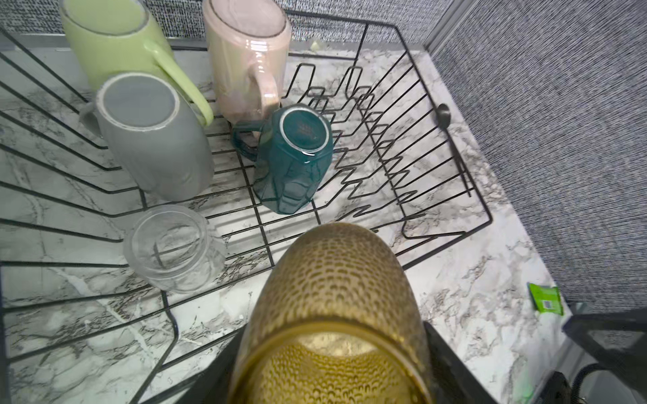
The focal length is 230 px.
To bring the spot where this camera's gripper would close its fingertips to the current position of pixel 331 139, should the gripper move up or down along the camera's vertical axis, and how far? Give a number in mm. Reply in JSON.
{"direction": "up", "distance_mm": 110}

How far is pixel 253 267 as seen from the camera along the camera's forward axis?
0.282 m

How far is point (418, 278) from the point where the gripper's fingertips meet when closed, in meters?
0.318

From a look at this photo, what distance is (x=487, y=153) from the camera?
0.602 meters

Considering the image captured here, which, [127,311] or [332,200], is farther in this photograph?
[332,200]

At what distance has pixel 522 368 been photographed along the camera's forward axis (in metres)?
0.400

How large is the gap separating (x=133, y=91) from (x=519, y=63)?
0.693 m

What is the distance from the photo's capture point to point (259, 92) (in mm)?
224

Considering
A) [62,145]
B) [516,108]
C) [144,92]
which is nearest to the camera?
[144,92]

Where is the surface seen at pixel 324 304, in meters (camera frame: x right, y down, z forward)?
(-0.002, 0.026, 0.064)

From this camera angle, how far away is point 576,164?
472 mm

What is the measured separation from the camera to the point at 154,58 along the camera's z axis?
0.648 ft

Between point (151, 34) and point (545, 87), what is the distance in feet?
2.231

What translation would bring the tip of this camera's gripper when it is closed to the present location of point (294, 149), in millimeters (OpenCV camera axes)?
(-32, -97, 102)

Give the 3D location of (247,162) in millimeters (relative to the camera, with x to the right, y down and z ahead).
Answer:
(-117, -57, 316)

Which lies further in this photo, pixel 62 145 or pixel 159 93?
pixel 62 145

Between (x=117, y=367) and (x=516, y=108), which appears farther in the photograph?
(x=516, y=108)

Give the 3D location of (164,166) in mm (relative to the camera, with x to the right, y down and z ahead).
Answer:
(-146, -32, 198)

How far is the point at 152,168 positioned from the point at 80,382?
190 millimetres

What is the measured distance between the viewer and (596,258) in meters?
0.487

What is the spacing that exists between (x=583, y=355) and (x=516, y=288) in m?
0.206

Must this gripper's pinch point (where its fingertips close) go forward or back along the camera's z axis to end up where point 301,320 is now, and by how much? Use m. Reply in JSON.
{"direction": "back", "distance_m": 0.033}

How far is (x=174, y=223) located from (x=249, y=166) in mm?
134

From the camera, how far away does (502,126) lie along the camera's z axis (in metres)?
0.560

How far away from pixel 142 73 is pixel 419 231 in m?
0.404

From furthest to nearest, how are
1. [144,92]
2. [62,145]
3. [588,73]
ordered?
[588,73] > [62,145] > [144,92]

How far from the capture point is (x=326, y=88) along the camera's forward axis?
0.412 m
